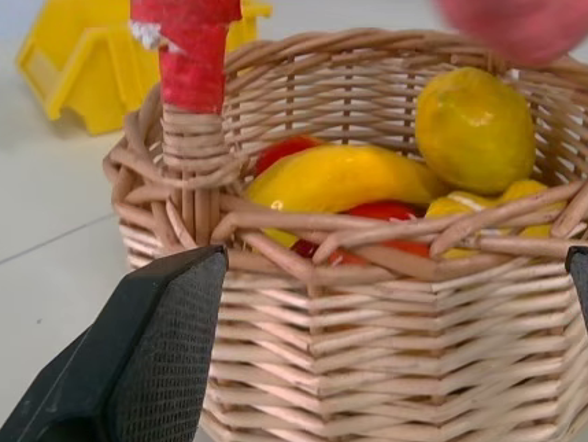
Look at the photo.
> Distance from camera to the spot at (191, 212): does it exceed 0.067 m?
yes
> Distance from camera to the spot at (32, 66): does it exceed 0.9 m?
no
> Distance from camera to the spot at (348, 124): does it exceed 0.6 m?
no
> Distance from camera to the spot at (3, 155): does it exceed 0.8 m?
no
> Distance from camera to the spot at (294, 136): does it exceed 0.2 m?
yes
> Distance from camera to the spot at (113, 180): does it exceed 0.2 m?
no
